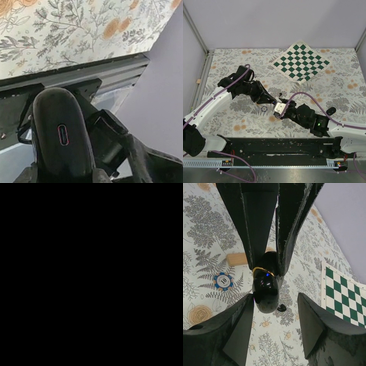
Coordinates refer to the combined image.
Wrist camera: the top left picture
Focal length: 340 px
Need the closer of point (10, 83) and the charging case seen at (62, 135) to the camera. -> The charging case seen at (62, 135)
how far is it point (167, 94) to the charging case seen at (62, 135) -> 71.8cm
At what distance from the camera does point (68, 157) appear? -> 12.8cm
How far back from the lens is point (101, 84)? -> 66.3cm
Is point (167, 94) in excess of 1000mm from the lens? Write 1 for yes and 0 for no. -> 0
